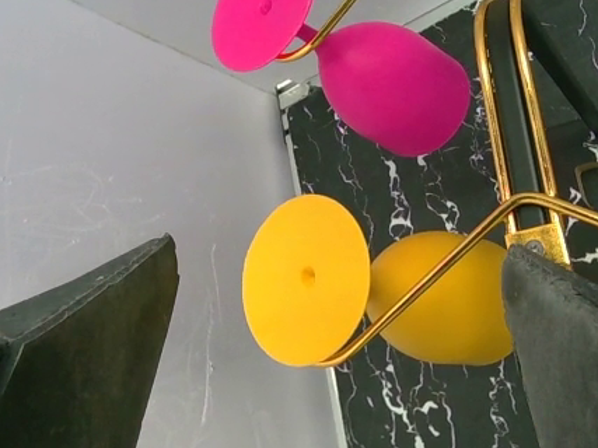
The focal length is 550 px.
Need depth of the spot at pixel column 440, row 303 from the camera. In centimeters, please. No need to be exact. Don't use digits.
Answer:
twenty-eight centimetres
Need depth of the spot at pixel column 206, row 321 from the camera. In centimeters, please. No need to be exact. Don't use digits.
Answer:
fifty-one centimetres
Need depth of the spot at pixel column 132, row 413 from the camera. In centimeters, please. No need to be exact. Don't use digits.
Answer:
thirteen centimetres
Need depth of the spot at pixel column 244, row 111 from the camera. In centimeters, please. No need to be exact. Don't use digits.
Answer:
sixty-five centimetres
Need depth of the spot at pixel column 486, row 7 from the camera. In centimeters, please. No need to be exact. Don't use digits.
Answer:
twenty-two centimetres
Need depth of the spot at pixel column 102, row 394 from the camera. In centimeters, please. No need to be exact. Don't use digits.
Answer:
eleven centimetres
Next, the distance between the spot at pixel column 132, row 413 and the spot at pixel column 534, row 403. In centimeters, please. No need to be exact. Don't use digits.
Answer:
nine centimetres
